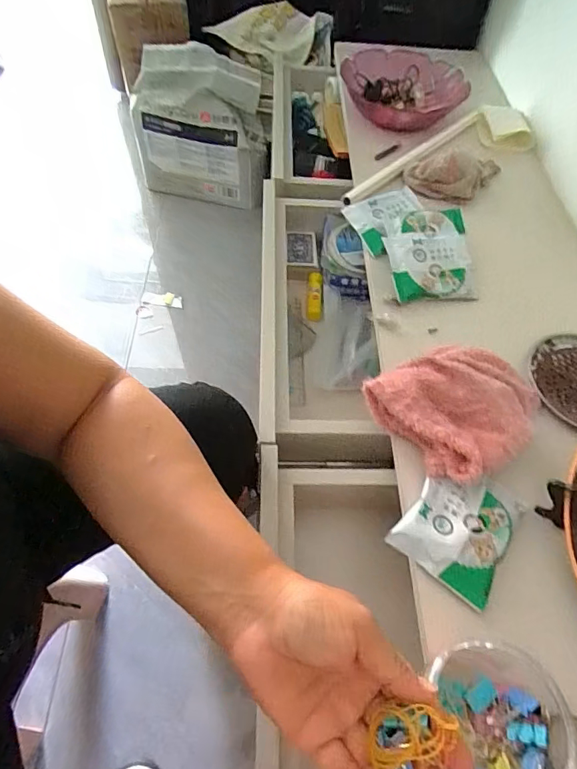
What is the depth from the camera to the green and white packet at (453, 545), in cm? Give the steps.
Edge pixels: (387, 533), (488, 603)
Real size across the line of sight ≈ 11.6 cm
Size in pixels = √((488 - 387)² + (603 - 533)²) = 123 px
Focal length ≈ 440 px
Depth = focal length · real size / size in pixels = 440 · 11.6 / 123 = 41.5 cm
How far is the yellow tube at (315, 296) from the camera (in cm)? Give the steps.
Edge pixels: (314, 270), (314, 322)
Real size across the line of sight ≈ 8.6 cm
Size in pixels = 322 - 270 = 52 px
Depth = focal length · real size / size in pixels = 440 · 8.6 / 52 = 72.8 cm
